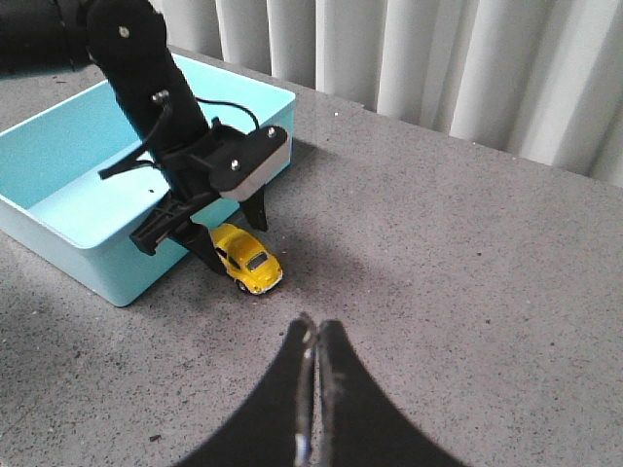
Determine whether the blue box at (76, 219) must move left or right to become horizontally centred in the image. right
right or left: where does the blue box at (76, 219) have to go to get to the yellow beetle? right
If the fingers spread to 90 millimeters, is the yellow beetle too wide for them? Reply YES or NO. NO.
